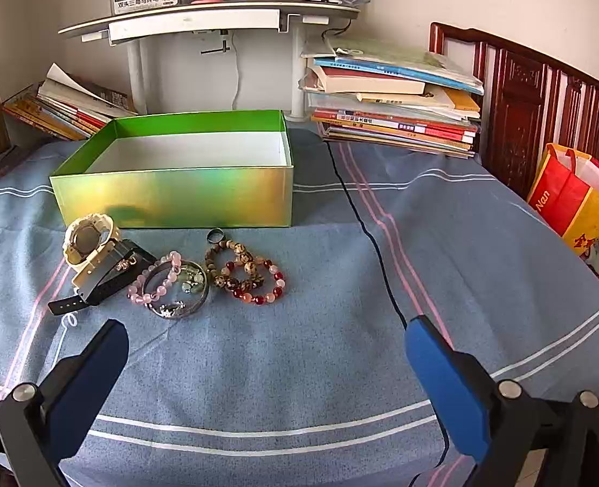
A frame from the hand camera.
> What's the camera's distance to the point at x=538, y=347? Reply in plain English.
Somewhere near 24.0 cm.
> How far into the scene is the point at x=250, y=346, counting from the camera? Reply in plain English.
The camera is 24.2 cm from the point at x=250, y=346.
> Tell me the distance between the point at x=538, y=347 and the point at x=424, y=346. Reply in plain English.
Straight line: 24.2 cm.
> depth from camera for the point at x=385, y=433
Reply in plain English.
19.2 cm or so.
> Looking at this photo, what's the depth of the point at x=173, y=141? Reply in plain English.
Close to 47.4 cm.
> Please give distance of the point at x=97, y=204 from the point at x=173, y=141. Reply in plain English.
The distance is about 19.8 cm.
